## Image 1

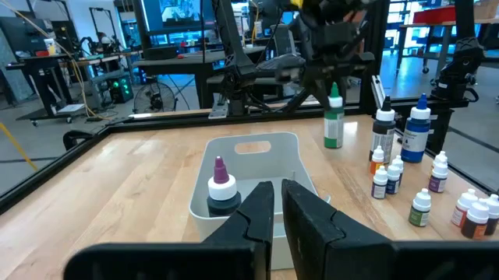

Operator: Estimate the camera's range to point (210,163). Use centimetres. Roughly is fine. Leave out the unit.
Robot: 39
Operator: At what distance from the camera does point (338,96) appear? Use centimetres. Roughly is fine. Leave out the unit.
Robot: 47
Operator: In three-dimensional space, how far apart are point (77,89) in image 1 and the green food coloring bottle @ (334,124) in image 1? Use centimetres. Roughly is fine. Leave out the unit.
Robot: 450
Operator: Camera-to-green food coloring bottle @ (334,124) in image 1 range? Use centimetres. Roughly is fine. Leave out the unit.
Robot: 49
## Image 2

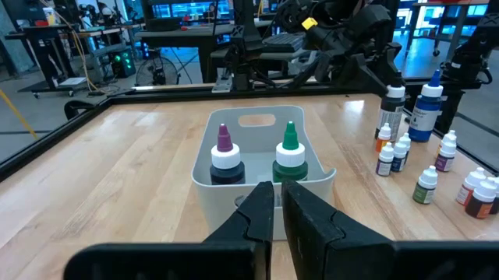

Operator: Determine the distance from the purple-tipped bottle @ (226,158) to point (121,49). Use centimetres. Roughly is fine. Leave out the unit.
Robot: 453
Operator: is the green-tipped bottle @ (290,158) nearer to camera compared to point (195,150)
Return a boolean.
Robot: True
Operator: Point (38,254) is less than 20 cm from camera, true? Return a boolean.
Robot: False
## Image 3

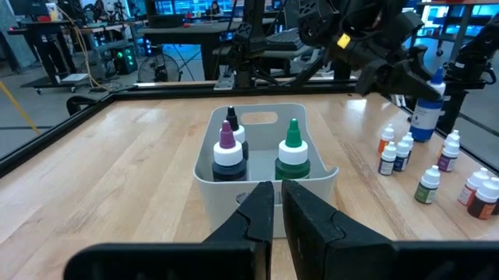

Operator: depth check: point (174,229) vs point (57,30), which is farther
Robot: point (57,30)
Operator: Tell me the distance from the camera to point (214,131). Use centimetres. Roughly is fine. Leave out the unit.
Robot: 37
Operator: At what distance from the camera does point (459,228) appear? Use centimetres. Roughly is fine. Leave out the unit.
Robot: 28
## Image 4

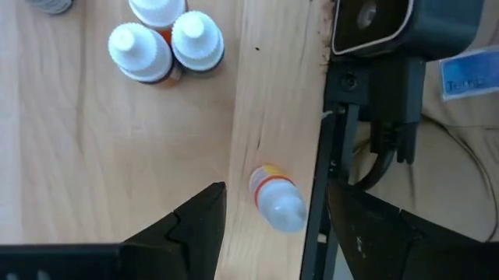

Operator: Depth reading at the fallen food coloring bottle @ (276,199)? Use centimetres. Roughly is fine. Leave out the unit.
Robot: 9
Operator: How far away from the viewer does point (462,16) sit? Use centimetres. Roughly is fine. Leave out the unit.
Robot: 8
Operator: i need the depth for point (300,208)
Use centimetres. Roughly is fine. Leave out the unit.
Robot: 9
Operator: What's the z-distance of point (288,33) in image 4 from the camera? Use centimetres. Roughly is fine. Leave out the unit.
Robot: 12
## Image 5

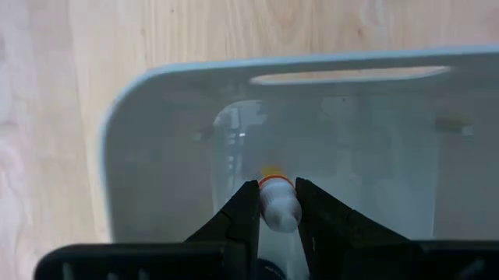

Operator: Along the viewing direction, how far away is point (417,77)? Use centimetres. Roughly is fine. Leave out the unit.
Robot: 12
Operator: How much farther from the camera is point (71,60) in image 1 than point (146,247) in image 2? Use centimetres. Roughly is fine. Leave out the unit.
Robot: 338
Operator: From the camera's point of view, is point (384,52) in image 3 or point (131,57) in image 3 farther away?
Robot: point (131,57) in image 3
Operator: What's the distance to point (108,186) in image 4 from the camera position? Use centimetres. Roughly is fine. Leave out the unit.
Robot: 12
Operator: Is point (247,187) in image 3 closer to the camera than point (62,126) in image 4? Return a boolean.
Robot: False
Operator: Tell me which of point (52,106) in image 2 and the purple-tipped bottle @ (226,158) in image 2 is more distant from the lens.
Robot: point (52,106) in image 2
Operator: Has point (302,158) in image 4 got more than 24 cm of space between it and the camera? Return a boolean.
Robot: False
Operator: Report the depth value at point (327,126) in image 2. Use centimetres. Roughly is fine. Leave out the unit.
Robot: 52
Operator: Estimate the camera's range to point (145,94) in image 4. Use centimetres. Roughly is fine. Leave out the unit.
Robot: 11
